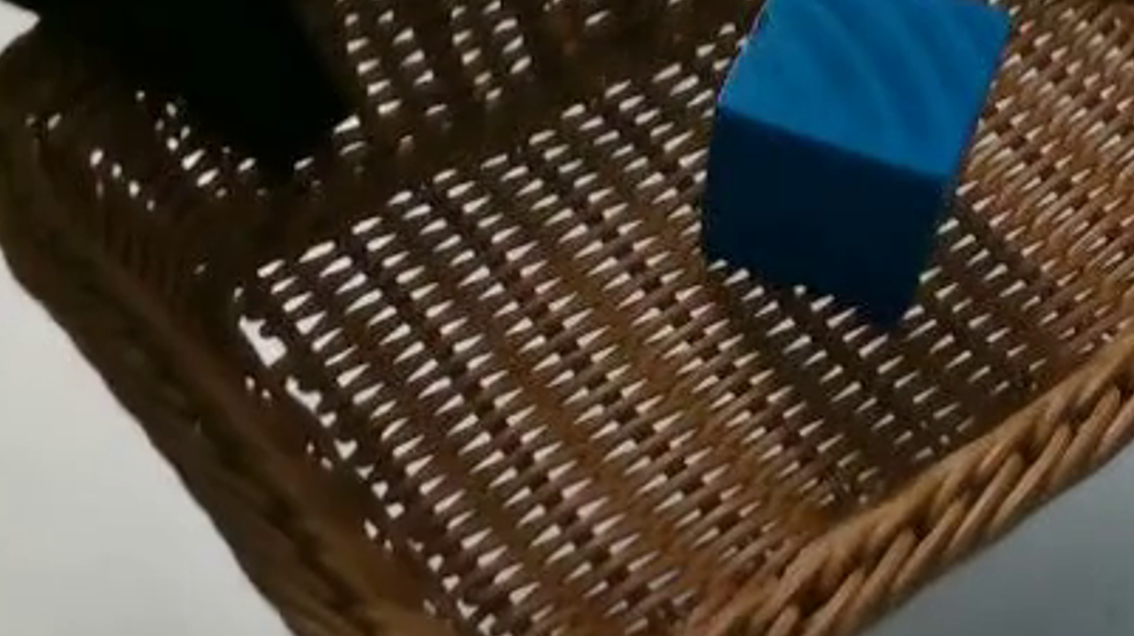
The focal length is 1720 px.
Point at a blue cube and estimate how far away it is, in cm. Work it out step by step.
Location: (861, 80)
Opposite edges: (722, 88), (956, 172)
Apparent size = √((956 - 722)² + (172 - 88)²) = 249 px
Real size ≈ 4.9 cm
Distance = focal length × real size / apparent size = 1720 × 4.9 / 249 = 33.8 cm
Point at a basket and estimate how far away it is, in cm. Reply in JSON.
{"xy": [564, 484], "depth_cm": 34.6}
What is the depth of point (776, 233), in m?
0.359
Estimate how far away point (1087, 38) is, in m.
0.423
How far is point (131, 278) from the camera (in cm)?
31.6
